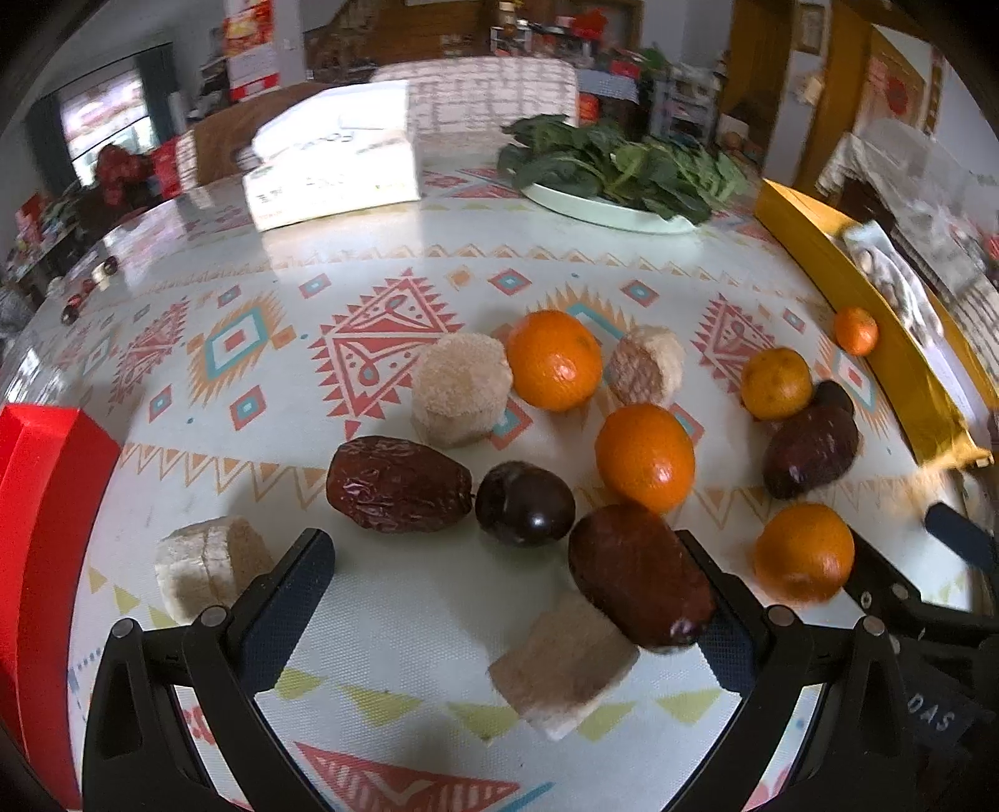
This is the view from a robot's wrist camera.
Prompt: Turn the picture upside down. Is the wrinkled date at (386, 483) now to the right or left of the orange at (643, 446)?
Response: Right.

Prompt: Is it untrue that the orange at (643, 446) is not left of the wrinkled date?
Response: No.

